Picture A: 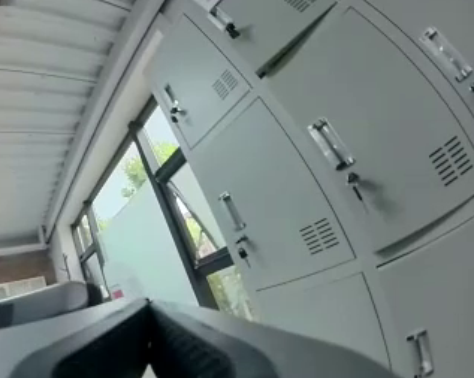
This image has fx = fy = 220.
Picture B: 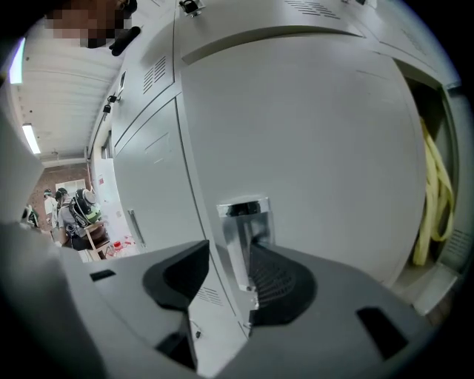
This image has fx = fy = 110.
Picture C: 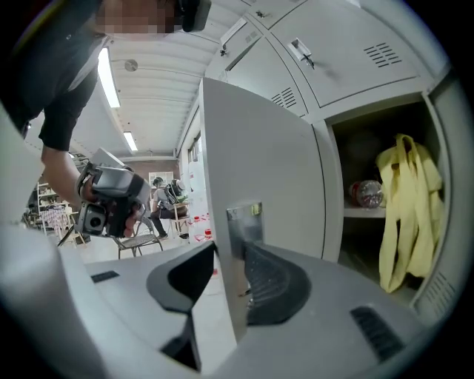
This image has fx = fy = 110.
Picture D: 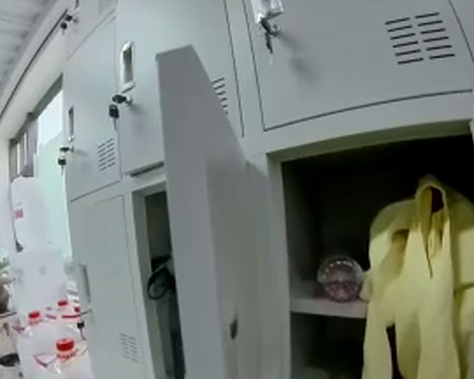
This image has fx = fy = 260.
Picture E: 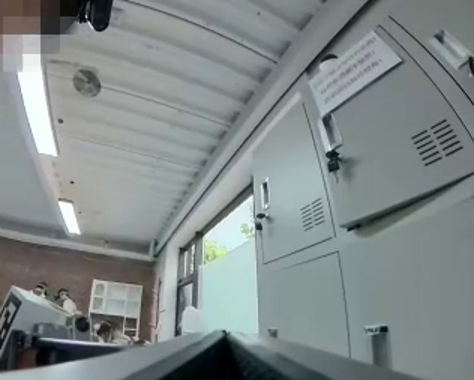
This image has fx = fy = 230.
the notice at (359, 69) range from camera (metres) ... 0.5
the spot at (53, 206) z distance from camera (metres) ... 2.9
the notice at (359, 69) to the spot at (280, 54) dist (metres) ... 1.3
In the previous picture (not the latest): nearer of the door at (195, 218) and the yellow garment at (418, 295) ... door
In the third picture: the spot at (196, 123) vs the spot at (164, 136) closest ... spot at (196, 123)
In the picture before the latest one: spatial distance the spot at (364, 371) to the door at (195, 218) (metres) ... 0.4
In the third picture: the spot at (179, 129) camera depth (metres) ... 3.1
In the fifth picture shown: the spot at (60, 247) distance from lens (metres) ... 3.7
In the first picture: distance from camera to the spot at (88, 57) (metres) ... 1.5
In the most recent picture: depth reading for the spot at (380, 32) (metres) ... 0.4
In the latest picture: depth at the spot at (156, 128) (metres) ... 2.1
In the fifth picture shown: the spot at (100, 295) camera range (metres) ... 3.7
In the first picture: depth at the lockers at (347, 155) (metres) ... 0.5
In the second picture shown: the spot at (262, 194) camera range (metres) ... 0.1
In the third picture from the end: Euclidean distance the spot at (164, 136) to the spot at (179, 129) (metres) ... 0.6
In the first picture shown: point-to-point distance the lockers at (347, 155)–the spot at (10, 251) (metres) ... 4.8
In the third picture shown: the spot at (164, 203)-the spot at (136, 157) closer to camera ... spot at (164, 203)
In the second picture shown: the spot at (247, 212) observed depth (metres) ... 0.1
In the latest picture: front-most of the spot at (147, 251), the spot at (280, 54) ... spot at (280, 54)
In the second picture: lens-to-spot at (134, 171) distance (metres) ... 0.2
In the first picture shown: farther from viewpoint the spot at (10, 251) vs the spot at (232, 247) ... spot at (10, 251)
